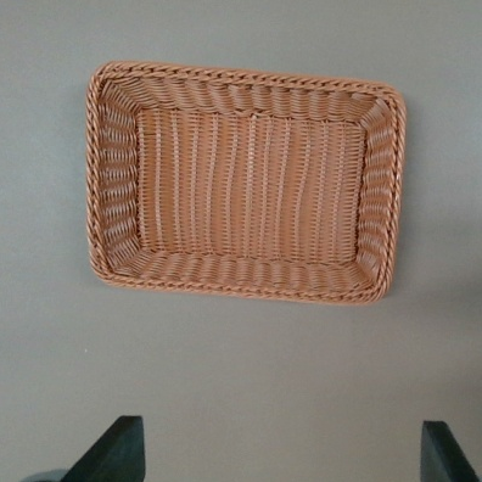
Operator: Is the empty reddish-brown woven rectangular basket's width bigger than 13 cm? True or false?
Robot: True
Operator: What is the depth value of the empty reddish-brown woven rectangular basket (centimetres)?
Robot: 57 cm
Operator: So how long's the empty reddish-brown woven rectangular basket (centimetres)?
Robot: 34 cm
